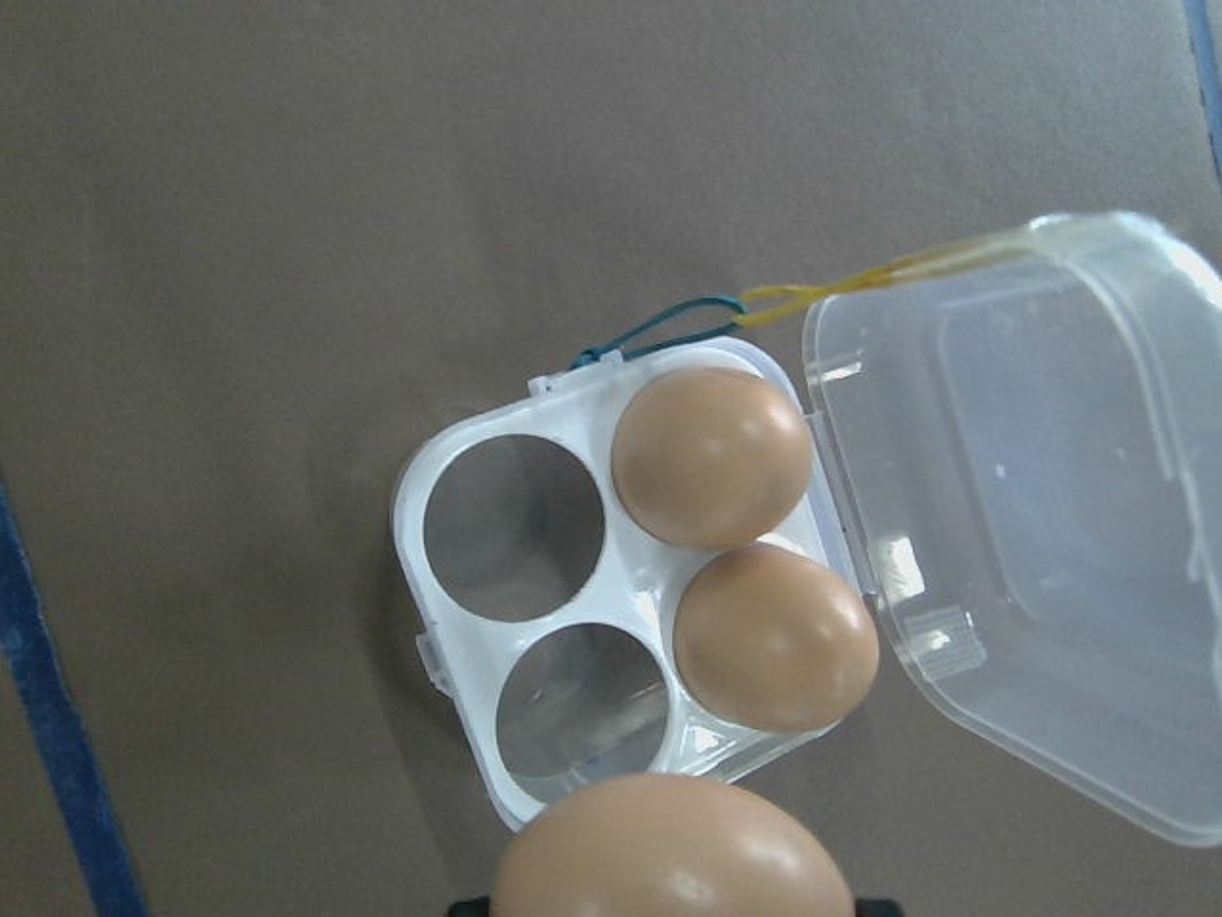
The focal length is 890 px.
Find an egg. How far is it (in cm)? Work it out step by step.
Location: (711, 447)
Edge pixels: (611, 458), (812, 458)
Size in pixels = 812 - 611 = 201 px
Real size ≈ 4.4 cm
Depth = focal length × real size / size in pixels = 890 × 4.4 / 201 = 19.5 cm
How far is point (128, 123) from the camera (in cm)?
19.9
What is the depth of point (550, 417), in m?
0.200
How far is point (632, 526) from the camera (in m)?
0.208
